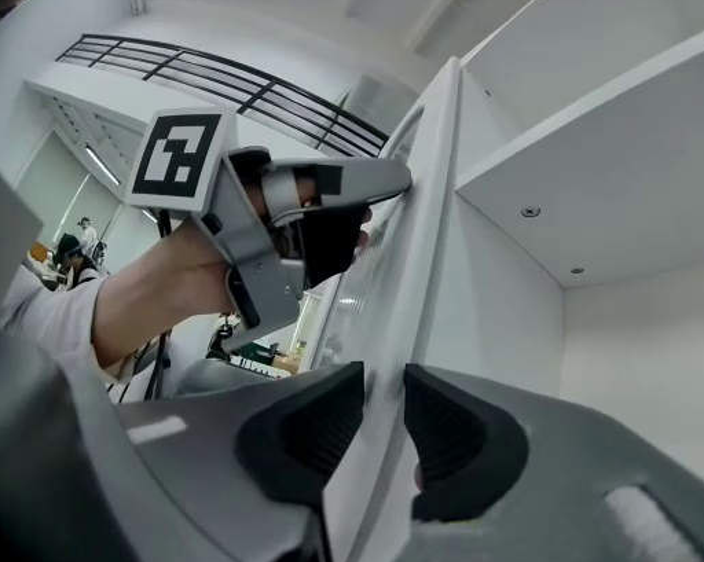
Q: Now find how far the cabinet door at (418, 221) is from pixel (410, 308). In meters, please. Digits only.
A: 0.06
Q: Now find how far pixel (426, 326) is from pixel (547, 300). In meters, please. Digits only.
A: 0.18
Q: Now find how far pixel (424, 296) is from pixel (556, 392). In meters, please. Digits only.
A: 0.24
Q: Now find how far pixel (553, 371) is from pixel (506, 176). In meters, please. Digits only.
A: 0.22
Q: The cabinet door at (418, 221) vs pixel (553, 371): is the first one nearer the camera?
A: yes
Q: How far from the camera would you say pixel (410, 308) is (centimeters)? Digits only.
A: 12
